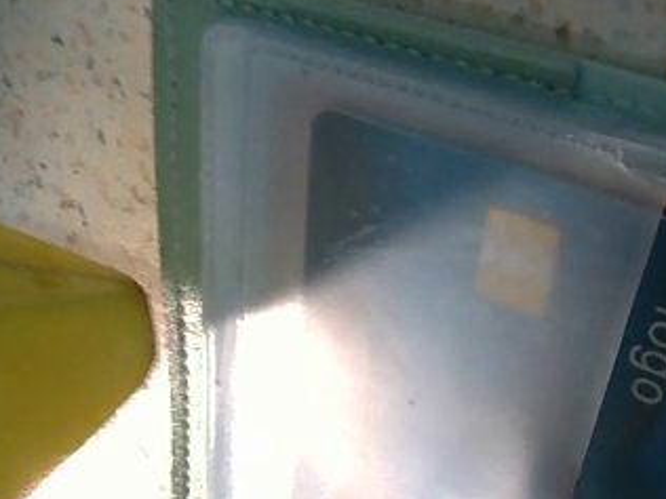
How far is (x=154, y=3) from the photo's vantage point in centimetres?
12.1

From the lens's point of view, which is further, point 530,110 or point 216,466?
point 216,466

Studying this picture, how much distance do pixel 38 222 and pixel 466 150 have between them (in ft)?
0.338

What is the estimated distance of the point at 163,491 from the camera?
17.0 centimetres

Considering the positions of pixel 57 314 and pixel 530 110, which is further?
pixel 57 314

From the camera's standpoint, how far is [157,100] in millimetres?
125

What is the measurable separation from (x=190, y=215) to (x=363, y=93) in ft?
0.135

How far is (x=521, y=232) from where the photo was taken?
0.287 ft

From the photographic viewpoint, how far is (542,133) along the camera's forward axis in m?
0.084

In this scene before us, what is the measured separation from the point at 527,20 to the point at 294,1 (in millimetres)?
32

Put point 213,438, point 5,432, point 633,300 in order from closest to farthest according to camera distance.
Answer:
point 633,300, point 5,432, point 213,438

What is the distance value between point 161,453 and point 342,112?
0.094m

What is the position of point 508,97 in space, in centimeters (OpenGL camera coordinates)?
(1.9, 1.6, -8.6)

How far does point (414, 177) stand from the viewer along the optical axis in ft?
0.311

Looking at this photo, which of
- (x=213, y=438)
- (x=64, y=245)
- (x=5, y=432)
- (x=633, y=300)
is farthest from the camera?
(x=64, y=245)

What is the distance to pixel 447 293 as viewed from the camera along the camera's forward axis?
3.78 inches

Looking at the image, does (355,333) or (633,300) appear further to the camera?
(355,333)

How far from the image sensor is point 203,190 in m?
0.123

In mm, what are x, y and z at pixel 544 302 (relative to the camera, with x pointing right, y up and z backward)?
(23, -6, -88)

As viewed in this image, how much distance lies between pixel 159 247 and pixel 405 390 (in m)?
0.052

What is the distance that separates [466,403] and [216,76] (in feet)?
0.180

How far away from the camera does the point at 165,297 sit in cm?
13.9

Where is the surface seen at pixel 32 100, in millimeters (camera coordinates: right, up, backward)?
(-52, 26, -152)
